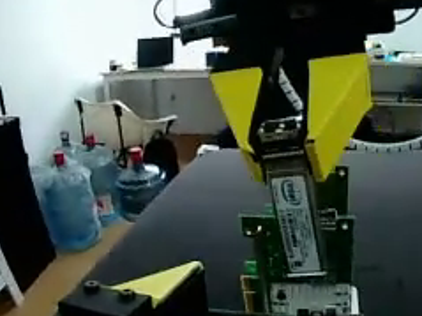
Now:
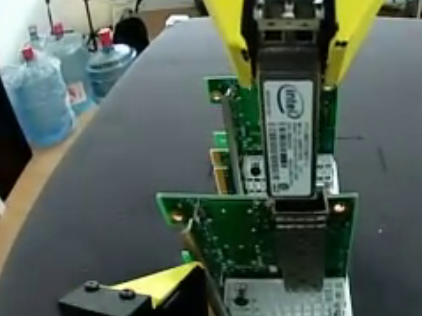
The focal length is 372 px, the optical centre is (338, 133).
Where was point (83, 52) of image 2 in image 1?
[114, 166]
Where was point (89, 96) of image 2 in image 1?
[116, 210]
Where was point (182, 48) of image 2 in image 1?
[213, 176]
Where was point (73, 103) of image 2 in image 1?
[100, 214]
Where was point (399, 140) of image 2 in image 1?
[418, 266]
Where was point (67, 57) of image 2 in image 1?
[98, 168]
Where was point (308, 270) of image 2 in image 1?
out of view
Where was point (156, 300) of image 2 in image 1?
on the gripper
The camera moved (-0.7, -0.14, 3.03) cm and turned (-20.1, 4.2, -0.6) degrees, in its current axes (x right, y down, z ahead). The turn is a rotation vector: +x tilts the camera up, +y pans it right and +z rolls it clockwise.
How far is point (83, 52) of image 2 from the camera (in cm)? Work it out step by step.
In image 1: (114, 166)
Lens distortion: too large to triangulate
Estimated depth ~ 155.3 cm
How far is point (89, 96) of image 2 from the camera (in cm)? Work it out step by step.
In image 1: (116, 210)
Lens distortion: too large to triangulate
Estimated depth ~ 164.5 cm
